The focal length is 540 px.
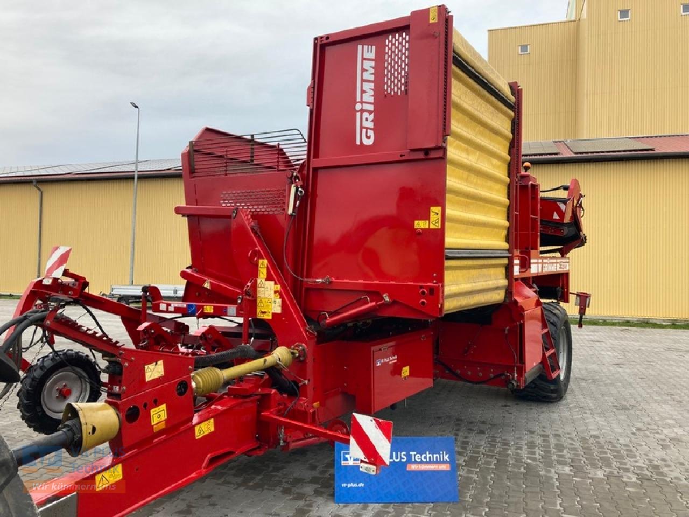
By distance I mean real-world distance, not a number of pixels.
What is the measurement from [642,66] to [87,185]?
22.4 metres

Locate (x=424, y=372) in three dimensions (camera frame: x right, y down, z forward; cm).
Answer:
(67, 95, 448)

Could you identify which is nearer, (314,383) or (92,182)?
(314,383)

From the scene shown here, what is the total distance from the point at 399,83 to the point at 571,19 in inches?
1079

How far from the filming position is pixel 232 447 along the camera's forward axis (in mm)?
3219

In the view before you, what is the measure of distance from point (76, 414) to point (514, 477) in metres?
3.28

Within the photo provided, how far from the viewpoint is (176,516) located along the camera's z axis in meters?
3.46

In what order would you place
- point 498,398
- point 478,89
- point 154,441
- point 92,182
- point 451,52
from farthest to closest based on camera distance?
point 92,182 → point 498,398 → point 478,89 → point 451,52 → point 154,441

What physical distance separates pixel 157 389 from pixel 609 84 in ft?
76.4

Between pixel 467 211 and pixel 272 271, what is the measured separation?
1499mm

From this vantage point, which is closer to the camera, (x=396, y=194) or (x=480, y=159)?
(x=396, y=194)

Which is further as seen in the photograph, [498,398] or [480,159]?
[498,398]

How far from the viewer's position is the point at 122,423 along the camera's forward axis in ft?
8.06

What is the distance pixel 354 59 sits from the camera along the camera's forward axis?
373cm

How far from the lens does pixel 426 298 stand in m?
3.43

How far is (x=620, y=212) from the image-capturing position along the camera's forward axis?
15000mm

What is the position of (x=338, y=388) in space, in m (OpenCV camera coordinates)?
(-0.04, 0.95, 3.94)

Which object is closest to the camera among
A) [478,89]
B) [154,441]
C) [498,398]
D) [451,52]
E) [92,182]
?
[154,441]

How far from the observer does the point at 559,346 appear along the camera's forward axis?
645 cm

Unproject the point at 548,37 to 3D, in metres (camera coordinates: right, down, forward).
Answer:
(9.33, -10.09, 24.59)

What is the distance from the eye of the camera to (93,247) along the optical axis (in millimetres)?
21250

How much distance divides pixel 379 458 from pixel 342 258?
1.34 meters

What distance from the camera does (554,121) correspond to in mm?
25156
